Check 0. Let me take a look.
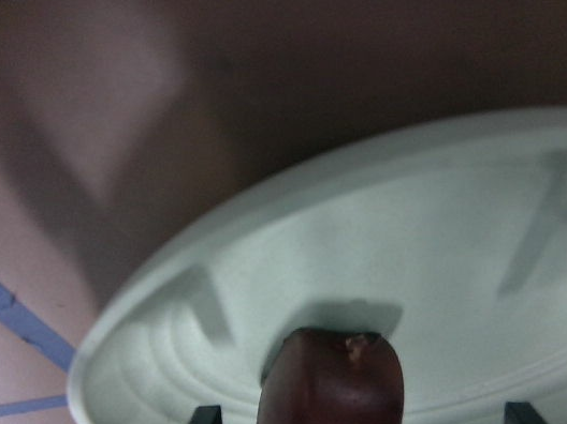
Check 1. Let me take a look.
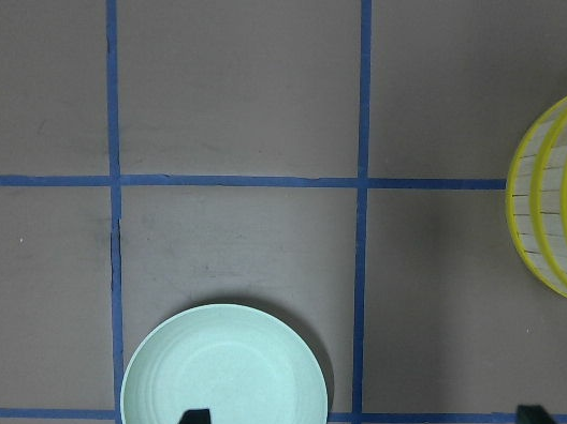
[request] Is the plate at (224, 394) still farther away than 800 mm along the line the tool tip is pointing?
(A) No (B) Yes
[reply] (A)
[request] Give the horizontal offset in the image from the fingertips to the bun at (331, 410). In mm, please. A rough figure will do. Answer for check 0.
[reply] left 9 mm
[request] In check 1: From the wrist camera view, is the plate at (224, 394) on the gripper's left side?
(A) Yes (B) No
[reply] (A)
